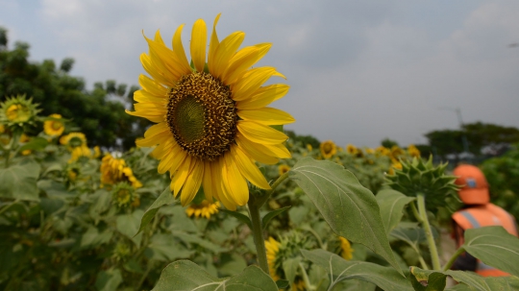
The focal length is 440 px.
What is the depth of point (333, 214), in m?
0.847
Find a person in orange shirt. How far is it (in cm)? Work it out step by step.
Position in the image: (477, 217)
Edges: (472, 165), (481, 275)
Span in pixels = √((481 − 472)² + (275 − 165)²) = 110 px
Real span ≈ 54.3 cm
Distance = focal length × real span ÷ span in pixels = 440 × 54.3 ÷ 110 = 217.2 cm
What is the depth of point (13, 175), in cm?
160.4
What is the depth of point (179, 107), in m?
1.109
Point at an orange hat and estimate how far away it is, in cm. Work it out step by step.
Position in the image: (472, 184)
Edges: (460, 165), (482, 204)
Span in pixels = √((482 − 460)² + (204 − 165)²) = 45 px
Real span ≈ 22.4 cm
Distance = focal length × real span ÷ span in pixels = 440 × 22.4 ÷ 45 = 219.0 cm
